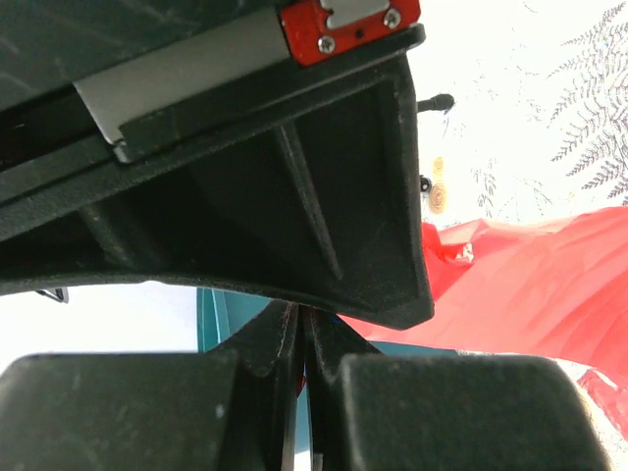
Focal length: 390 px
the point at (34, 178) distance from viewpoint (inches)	2.4
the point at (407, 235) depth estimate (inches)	3.9
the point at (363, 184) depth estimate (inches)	3.5
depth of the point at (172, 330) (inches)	22.3
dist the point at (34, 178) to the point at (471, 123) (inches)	17.2
